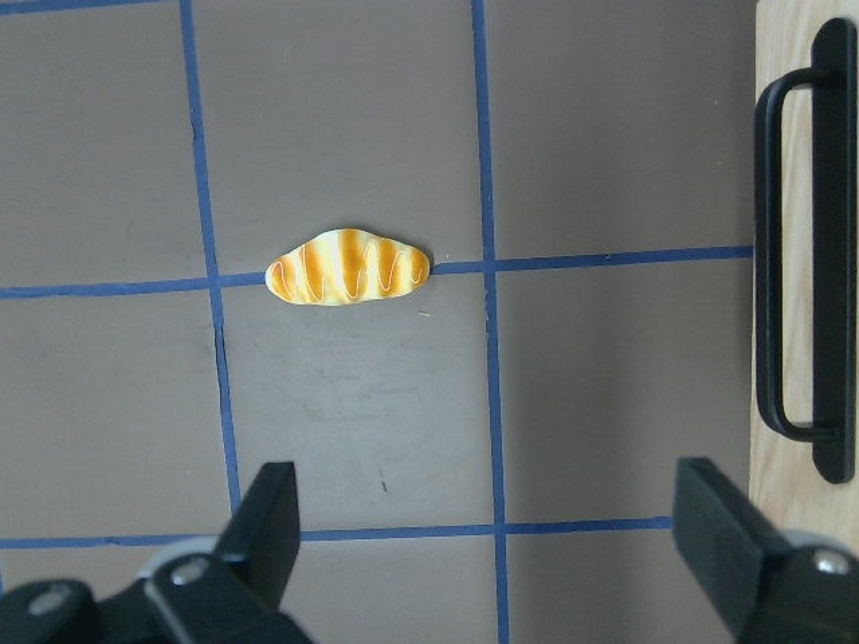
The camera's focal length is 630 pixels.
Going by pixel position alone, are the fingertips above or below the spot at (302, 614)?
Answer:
above
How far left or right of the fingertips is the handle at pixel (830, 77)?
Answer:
right: 17.4 centimeters
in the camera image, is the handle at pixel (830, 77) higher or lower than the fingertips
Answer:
higher
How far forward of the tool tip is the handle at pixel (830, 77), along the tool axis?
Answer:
roughly 17.7 centimeters
